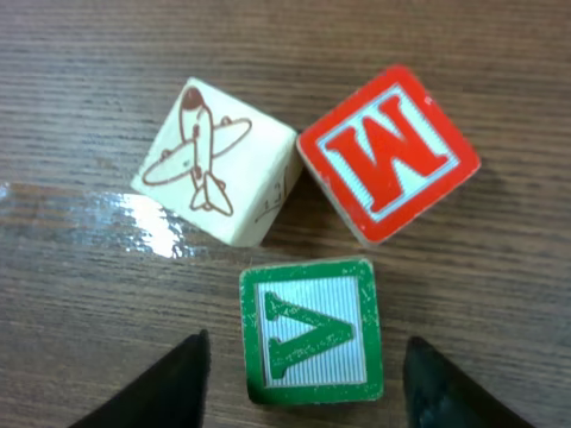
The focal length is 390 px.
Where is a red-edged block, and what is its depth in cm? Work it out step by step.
Position in the image: (386, 150)
Edge pixels: (330, 196), (441, 113)
Apparent size = √((441 − 330)² + (196 − 113)²) = 139 px
Physical size ≈ 3.0 cm
Distance = focal length × physical size ÷ apparent size = 390 × 3.0 ÷ 139 = 8.4 cm
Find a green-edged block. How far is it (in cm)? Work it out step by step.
Position in the image: (308, 301)
Edge pixels: (306, 263), (316, 402)
Apparent size = √((316 − 306)² + (402 − 263)²) = 139 px
Physical size ≈ 2.9 cm
Distance = focal length × physical size ÷ apparent size = 390 × 2.9 ÷ 139 = 8.1 cm
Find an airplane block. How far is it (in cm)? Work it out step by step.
Position in the image: (221, 167)
Edge pixels: (191, 221), (254, 108)
Apparent size = √((254 − 191)² + (221 − 108)²) = 129 px
Physical size ≈ 3.0 cm
Distance = focal length × physical size ÷ apparent size = 390 × 3.0 ÷ 129 = 9.1 cm
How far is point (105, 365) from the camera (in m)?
0.118
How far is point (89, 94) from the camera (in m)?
0.127
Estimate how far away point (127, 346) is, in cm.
11.8
